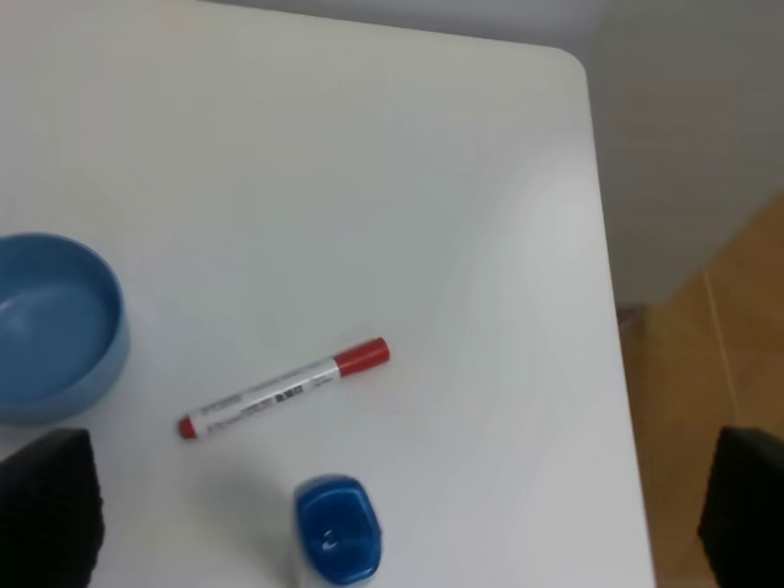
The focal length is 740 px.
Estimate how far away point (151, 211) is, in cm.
52.9
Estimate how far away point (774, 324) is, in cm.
136.0
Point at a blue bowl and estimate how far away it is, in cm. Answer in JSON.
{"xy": [64, 325], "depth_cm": 47.4}
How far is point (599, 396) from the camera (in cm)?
50.8
